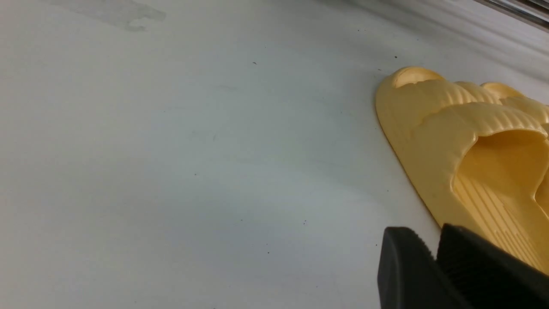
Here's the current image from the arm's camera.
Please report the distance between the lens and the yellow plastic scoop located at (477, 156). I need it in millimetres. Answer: 315
